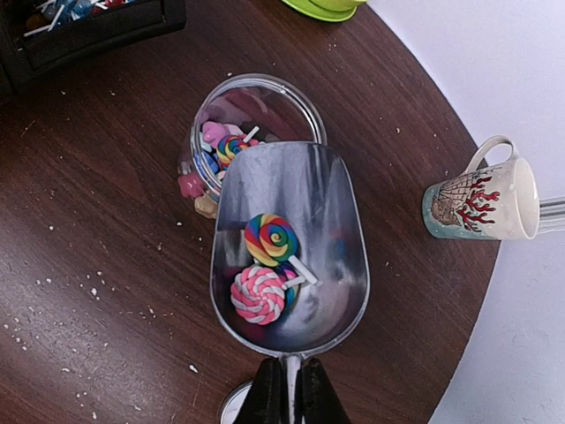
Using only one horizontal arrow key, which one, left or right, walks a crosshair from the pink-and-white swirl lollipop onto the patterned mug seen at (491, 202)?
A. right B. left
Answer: A
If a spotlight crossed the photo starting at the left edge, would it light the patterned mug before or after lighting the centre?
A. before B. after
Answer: B
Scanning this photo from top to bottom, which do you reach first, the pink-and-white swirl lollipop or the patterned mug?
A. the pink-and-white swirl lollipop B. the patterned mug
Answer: B
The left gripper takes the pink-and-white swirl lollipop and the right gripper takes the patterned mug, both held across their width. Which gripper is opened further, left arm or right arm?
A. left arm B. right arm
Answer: B
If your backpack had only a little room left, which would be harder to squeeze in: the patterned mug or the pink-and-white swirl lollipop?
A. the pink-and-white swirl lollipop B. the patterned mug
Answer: B
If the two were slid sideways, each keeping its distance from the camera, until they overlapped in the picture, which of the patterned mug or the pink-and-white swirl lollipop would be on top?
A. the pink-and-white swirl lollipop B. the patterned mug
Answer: A
